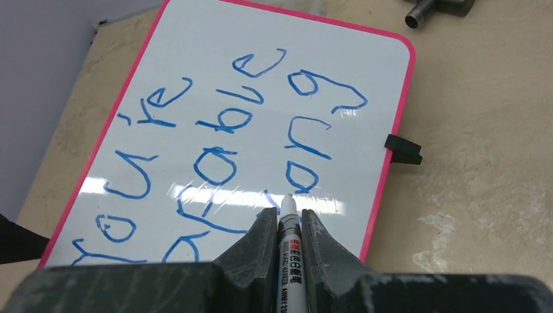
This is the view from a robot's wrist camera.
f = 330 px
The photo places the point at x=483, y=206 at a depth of 11.3 inches.
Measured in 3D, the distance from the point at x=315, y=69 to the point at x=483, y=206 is 7.8 inches.
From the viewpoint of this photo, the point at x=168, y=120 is 12.2 inches away.
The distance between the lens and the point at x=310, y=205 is 10.8 inches.
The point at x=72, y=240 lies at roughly 11.7 inches from the camera.
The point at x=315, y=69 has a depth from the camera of 11.9 inches.
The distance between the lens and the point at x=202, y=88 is 12.3 inches.
